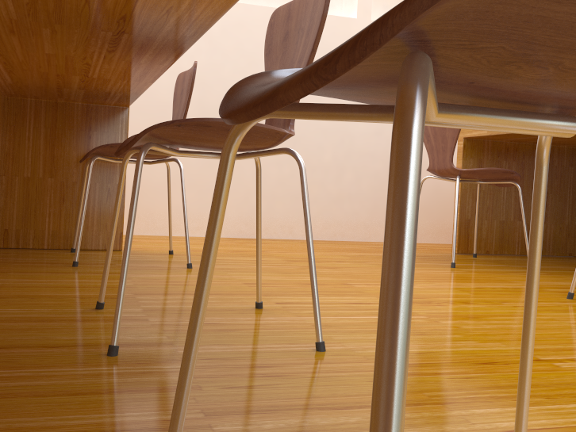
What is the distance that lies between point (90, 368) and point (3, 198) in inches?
67.3

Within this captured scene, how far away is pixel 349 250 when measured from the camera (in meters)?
3.29

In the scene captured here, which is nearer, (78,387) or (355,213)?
(78,387)

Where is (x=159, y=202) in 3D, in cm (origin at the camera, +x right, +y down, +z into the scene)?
(-64, -7, 351)

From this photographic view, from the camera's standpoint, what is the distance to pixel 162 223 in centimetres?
352

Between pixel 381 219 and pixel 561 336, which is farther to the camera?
pixel 381 219

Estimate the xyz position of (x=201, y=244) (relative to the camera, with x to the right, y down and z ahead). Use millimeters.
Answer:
(-387, 128, 3169)

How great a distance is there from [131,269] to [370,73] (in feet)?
6.31

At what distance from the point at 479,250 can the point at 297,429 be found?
2731 millimetres

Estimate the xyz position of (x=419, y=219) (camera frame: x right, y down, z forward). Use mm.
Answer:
(738, 17, 3959)

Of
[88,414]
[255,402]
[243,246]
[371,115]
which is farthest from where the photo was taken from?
[243,246]

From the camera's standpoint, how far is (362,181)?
12.6 feet

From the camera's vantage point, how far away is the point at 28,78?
2.01 metres

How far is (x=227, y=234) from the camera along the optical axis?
363cm

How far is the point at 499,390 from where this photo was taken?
1.06 meters

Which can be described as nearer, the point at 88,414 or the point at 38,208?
the point at 88,414

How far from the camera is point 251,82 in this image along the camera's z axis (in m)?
0.53

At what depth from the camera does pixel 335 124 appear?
377 cm

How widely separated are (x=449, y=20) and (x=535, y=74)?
9cm

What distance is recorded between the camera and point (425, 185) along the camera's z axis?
396 centimetres

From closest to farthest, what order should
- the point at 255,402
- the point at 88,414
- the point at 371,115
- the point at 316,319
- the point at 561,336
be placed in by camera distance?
the point at 371,115 → the point at 88,414 → the point at 255,402 → the point at 316,319 → the point at 561,336

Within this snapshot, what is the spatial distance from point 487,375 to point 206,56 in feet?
8.92

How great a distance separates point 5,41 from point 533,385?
1207mm
